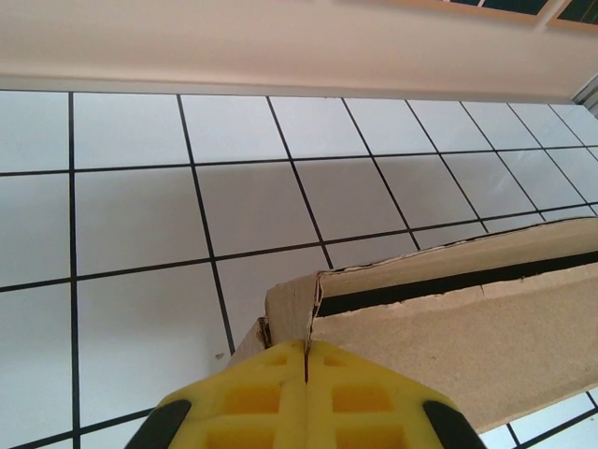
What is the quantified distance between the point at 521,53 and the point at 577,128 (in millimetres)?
163

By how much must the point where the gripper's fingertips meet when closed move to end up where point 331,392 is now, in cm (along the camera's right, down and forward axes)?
(0.5, -0.3, -2.5)

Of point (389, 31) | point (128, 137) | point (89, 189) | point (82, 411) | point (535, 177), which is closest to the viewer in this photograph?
point (82, 411)

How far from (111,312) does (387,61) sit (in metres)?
0.440

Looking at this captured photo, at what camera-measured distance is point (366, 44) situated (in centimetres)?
45.7

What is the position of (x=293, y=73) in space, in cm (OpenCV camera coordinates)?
(-0.4, -19.0, 45.7)

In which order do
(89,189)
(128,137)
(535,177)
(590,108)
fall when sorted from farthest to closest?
(590,108), (535,177), (128,137), (89,189)

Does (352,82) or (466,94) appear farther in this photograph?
(466,94)

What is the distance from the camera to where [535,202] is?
461mm

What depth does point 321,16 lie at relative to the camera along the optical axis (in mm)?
408

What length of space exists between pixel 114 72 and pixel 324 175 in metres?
0.245

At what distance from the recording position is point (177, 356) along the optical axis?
0.254 m

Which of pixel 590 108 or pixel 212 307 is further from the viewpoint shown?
pixel 590 108

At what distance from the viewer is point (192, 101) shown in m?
0.390

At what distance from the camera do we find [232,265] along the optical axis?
0.302 m

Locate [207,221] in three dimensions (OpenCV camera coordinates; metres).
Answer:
(-0.077, -0.005, 0.318)

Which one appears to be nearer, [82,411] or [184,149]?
[82,411]

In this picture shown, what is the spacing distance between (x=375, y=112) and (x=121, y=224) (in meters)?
0.329

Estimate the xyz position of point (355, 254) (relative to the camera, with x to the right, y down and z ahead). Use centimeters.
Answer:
(5.4, 2.6, 34.1)

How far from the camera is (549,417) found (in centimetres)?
30.5

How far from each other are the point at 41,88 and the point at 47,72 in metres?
0.024

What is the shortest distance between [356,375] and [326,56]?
17.72 inches

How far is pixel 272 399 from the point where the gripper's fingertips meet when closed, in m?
0.024

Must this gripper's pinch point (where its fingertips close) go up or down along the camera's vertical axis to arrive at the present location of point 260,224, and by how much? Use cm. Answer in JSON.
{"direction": "up", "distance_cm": 3.6}

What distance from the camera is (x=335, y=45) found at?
445 millimetres

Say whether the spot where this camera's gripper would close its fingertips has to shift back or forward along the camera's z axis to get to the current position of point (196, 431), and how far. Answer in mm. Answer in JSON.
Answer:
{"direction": "back", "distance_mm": 38}

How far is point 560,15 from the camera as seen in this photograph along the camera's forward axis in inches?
20.29
